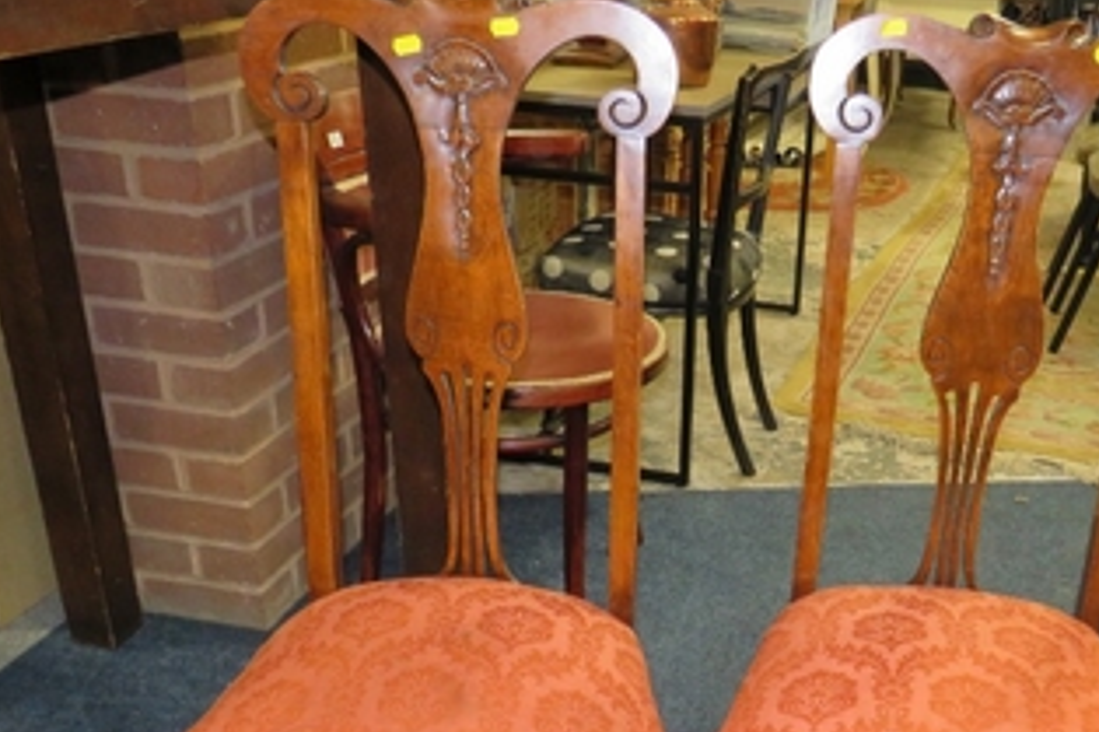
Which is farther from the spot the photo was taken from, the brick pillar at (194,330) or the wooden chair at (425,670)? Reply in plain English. When the brick pillar at (194,330) and the wooden chair at (425,670) are compared by camera distance, the farther is the brick pillar.
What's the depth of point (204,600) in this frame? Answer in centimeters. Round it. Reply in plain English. The distance from the camera to point (204,600) is 218 cm.
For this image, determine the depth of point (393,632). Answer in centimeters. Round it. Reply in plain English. From the lens, point (393,632) is about 142 cm away.
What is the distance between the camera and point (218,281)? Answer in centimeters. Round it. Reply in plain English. Measured from the camera, point (218,281) is 197 cm away.
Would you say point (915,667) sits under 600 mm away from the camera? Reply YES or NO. NO
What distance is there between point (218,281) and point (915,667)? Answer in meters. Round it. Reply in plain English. Straight-line distance, point (218,281) to point (915,667): 1.05 m.
